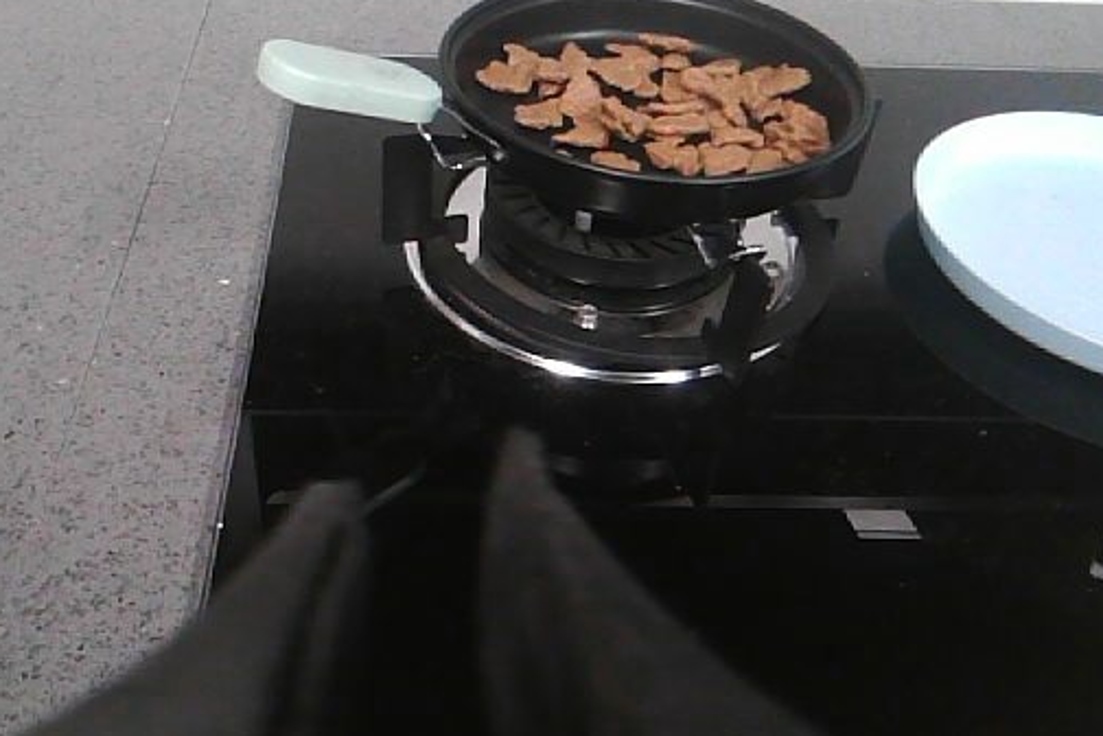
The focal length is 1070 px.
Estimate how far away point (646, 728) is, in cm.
7.3
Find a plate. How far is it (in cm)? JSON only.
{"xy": [1029, 198], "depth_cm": 49.2}
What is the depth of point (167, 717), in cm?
7.1
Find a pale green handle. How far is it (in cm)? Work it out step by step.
Position in the image: (320, 77)
Edges: (260, 65), (440, 101)
Apparent size = sqrt((440 - 260)**2 + (101 - 65)**2) = 184 px
True size ~ 6.1 cm
Depth = focal length * true size / apparent size = 1070 * 6.1 / 184 = 35.5 cm
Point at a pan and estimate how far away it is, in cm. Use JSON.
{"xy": [591, 12], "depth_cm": 47.7}
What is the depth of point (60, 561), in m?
0.344
